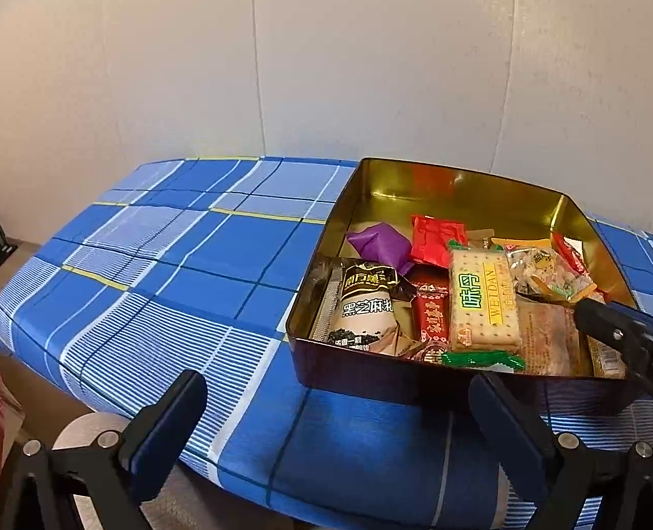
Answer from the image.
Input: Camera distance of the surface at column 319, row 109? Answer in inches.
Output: 18.4in.
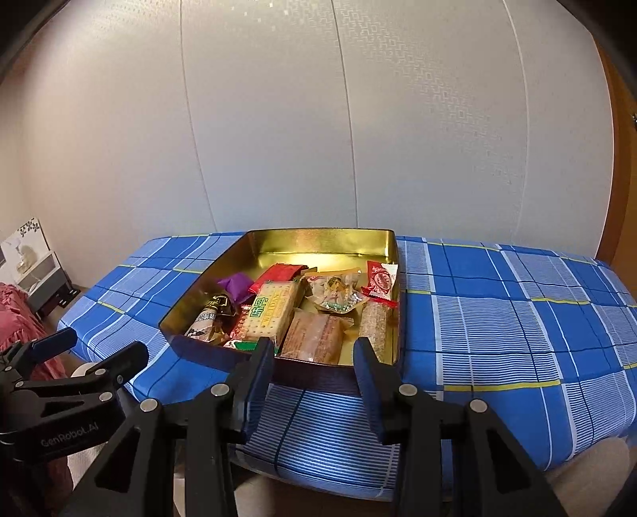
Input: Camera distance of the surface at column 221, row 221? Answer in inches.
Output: 25.0in.
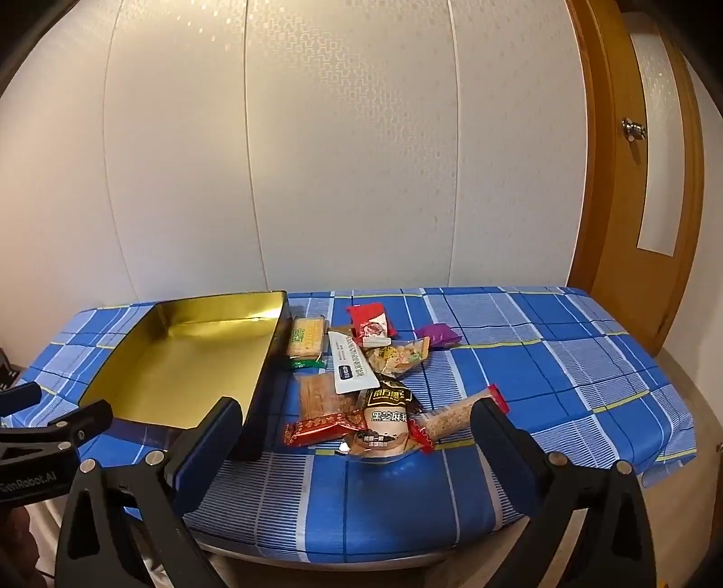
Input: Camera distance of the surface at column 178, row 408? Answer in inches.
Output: 11.7in.
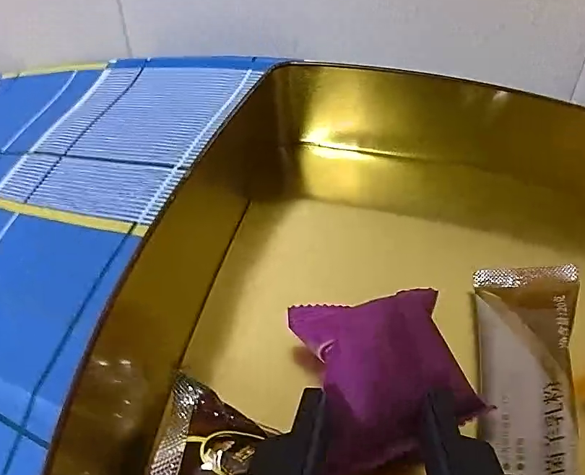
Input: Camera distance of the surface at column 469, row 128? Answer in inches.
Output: 8.2in.
